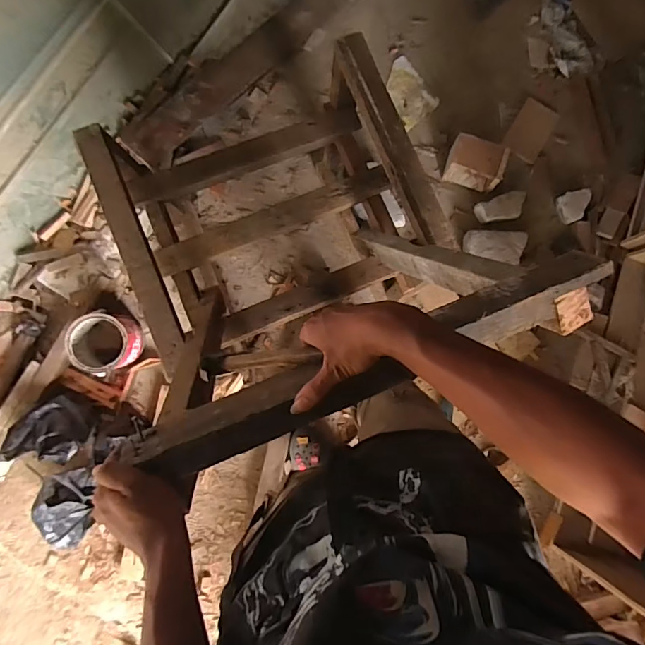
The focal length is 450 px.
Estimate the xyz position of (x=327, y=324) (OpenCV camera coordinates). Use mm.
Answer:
(7, 2, 451)

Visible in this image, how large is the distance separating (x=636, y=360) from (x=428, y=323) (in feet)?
4.071

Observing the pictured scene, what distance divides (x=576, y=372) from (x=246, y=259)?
1064 millimetres

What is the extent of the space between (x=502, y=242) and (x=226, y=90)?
960 mm

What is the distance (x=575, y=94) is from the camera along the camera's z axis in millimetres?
1412

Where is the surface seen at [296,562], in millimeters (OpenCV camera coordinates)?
(-21, 204, 391)

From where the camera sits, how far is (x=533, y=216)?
142.5 centimetres

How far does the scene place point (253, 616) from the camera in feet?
1.276

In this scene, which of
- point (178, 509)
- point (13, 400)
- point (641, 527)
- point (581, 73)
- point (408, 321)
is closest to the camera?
point (641, 527)

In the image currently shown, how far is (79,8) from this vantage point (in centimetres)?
123.1

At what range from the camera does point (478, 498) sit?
39.3cm

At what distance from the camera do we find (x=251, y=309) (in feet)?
3.307

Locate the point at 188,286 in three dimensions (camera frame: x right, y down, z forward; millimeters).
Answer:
(-299, -83, 1044)

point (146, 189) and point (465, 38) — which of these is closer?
point (146, 189)

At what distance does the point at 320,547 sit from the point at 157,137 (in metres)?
1.309

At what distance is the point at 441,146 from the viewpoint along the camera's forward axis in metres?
1.423

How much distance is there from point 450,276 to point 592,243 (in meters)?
0.941

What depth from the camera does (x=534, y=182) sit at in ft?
4.606

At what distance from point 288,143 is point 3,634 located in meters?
1.518

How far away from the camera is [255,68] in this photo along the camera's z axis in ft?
4.660

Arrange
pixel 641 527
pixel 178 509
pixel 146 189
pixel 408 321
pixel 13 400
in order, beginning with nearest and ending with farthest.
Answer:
pixel 641 527 < pixel 408 321 < pixel 178 509 < pixel 146 189 < pixel 13 400

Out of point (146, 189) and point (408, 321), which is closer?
point (408, 321)

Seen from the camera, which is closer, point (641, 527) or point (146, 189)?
point (641, 527)
